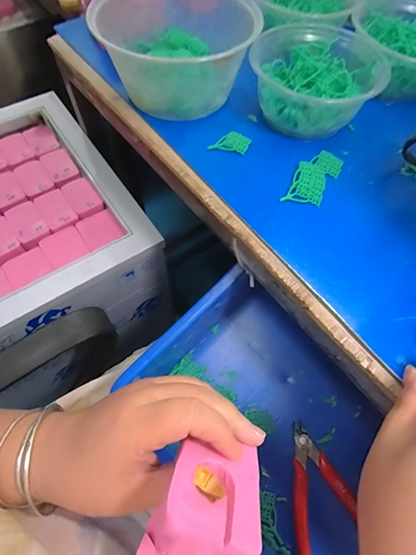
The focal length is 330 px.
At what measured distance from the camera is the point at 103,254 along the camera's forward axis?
45.8cm

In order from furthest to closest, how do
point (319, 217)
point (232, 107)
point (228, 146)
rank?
point (232, 107) → point (228, 146) → point (319, 217)

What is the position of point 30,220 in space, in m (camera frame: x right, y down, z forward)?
(-0.271, -0.087, 0.498)

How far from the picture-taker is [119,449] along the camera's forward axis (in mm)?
172

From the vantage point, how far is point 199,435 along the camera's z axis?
0.174 metres

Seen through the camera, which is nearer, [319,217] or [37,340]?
[319,217]

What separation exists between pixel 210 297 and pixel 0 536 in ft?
0.765

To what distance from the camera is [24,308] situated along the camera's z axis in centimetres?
41.7

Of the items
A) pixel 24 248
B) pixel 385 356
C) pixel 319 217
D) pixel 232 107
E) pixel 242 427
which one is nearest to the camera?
pixel 242 427

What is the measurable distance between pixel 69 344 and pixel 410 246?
0.388 meters

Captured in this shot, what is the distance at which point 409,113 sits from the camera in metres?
0.374

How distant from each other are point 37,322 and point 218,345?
0.819 ft

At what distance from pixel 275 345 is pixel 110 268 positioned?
0.797 ft

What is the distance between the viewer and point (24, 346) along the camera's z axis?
0.398 m

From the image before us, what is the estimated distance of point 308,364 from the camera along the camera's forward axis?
14.68 inches

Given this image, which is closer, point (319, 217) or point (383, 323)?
point (383, 323)

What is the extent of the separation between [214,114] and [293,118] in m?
0.090

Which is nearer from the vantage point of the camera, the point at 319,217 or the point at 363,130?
the point at 319,217

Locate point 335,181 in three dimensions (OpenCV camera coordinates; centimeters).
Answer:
(12.5, -9.5, 32.0)

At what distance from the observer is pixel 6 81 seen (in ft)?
2.268

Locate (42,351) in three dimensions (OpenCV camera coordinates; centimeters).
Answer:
(-20.1, 9.0, 39.3)

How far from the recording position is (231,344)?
39.7 cm

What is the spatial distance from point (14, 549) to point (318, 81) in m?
0.416
